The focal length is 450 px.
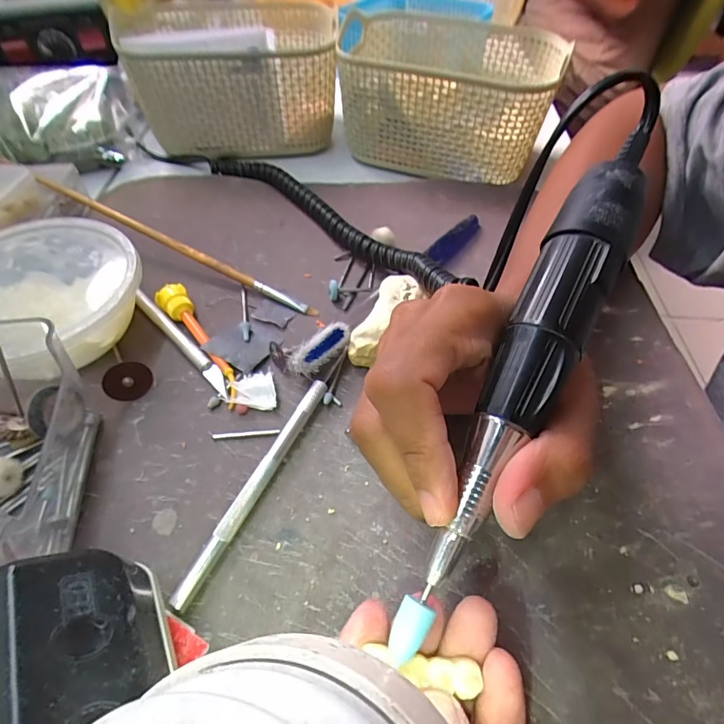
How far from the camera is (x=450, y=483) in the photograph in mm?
131

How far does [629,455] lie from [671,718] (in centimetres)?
10.4

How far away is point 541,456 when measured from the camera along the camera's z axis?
13.4 centimetres

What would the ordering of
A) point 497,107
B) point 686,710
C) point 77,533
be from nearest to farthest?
point 686,710, point 77,533, point 497,107

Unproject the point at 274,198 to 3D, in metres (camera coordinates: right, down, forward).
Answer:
(-0.069, -0.129, 0.355)

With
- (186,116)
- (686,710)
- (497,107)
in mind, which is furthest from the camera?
(186,116)

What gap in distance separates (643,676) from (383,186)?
1.095ft

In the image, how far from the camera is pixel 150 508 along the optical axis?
20.2 cm

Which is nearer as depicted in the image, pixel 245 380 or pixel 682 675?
pixel 682 675

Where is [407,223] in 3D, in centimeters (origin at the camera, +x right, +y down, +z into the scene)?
(3.4, -10.4, 33.9)

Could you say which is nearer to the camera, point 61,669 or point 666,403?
point 61,669

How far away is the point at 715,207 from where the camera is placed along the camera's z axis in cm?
29.2

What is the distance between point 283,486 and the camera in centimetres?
20.9

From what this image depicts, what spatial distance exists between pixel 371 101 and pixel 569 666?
36.6 cm

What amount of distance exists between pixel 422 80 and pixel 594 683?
352mm

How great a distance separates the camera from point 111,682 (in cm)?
11.9

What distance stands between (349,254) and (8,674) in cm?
26.2

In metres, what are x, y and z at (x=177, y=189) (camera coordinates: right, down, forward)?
(-0.146, -0.136, 0.357)

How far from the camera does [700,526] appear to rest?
0.201 meters

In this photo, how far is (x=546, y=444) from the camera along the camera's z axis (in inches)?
5.36

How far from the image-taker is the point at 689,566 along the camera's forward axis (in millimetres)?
191

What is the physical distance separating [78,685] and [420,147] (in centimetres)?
36.8
